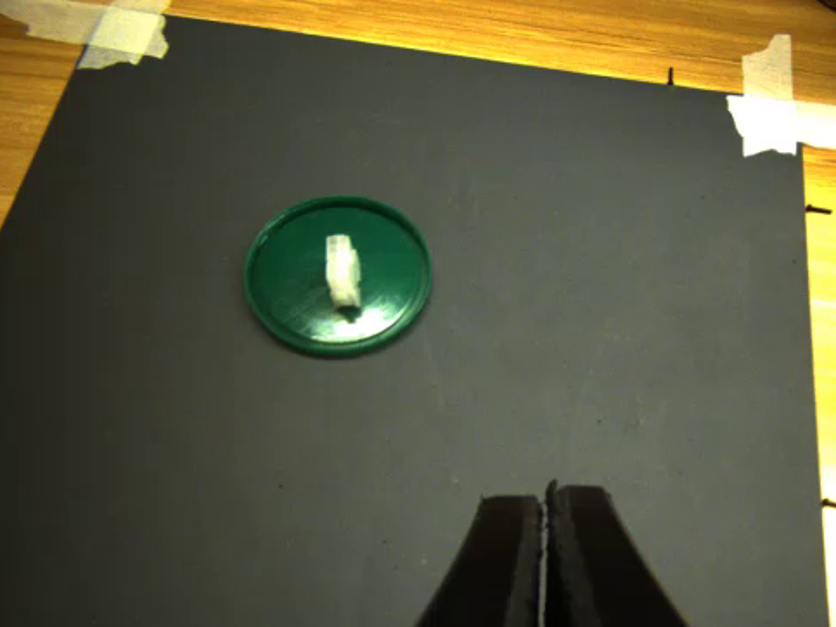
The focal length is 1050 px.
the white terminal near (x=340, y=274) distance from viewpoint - 37.5 cm
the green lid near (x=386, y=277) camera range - 40.1 cm
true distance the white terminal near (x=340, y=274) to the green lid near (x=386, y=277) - 2.9 cm
